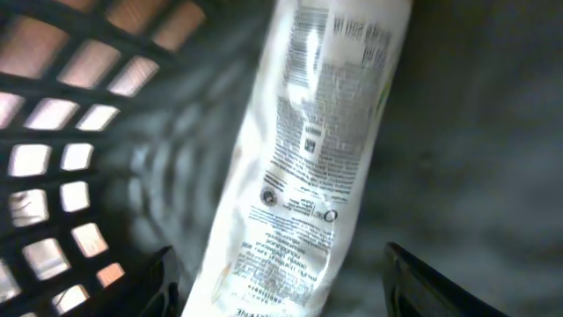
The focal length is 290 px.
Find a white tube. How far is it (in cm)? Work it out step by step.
Location: (284, 224)
Endpoints: (237, 140), (365, 179)
Span in the image = sqrt((365 - 237)^2 + (179 - 140)^2) = 134 px
Physical span ≈ 5.9 cm
Depth = focal length * physical span / span in the image = 290 * 5.9 / 134 = 12.8 cm
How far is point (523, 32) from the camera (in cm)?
11.3
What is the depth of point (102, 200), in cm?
18.1
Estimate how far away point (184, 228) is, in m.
0.178
